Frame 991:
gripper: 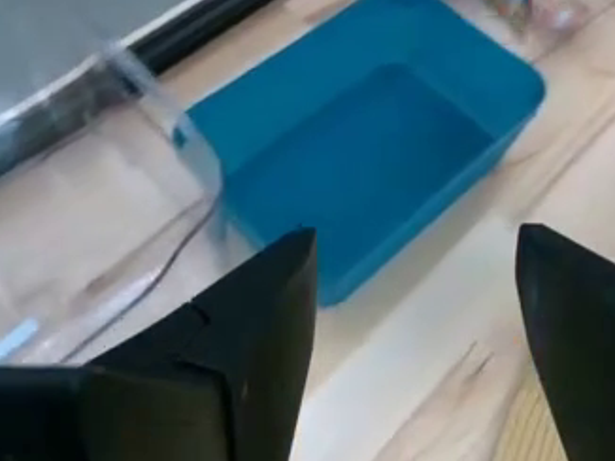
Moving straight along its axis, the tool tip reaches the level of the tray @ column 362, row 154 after 277 millimetres.
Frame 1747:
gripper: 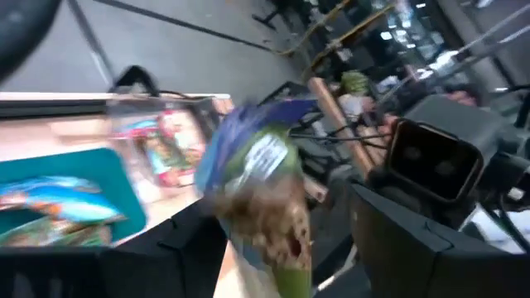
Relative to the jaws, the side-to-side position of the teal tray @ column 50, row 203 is 259 millimetres to the left.
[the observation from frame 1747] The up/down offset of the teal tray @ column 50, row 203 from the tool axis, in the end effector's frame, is 103 millimetres down.
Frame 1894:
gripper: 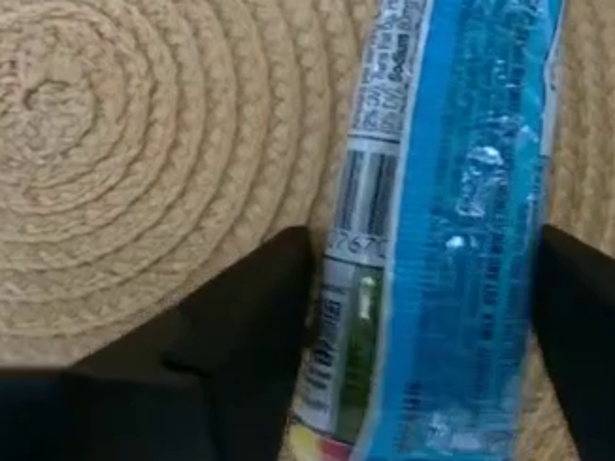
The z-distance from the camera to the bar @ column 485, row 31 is 90 millimetres.
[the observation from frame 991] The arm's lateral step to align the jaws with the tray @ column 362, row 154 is 13 millimetres to the left.
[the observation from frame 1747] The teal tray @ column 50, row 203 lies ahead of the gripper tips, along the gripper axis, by 167 millimetres.
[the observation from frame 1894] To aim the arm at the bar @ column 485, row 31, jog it 8 millimetres to the right and 41 millimetres up.
